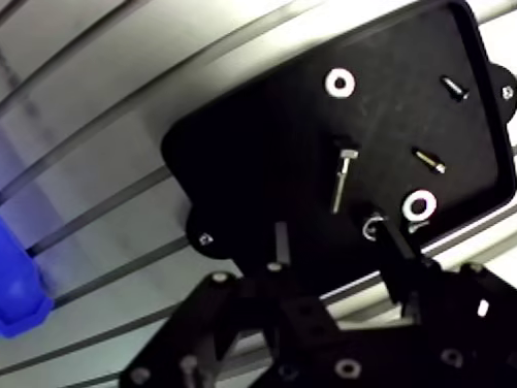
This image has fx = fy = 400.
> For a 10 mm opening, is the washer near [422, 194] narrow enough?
no
